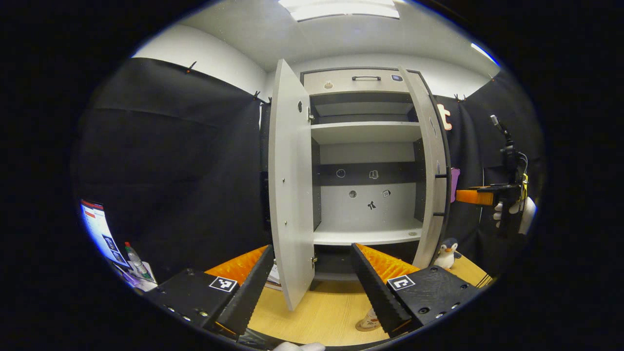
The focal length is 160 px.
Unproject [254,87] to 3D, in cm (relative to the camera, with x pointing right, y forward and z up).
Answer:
(-64.4, 137.1, 113.0)

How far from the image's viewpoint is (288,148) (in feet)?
1.013

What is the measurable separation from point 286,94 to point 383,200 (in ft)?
1.991

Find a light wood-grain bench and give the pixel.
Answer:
(326, 307)

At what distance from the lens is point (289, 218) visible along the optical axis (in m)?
0.298

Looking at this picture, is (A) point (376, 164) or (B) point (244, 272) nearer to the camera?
(B) point (244, 272)

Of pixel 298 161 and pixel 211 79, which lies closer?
pixel 298 161

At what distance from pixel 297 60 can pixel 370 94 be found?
5.486 feet

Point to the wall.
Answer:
(204, 58)

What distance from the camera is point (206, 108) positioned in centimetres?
64.2

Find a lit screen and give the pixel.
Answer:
(97, 229)

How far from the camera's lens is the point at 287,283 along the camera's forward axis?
25.4 cm

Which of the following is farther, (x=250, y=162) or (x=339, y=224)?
(x=250, y=162)

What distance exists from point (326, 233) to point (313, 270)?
165 mm

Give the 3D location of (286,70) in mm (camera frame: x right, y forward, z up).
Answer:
(-61, 281, 288)

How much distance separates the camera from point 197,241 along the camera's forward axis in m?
0.588

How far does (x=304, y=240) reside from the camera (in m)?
0.375

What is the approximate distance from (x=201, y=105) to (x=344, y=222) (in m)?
1.035

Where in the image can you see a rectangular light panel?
(341, 9)

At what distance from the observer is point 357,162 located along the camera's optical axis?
66.4 cm

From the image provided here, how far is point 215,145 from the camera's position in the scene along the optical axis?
2.439ft
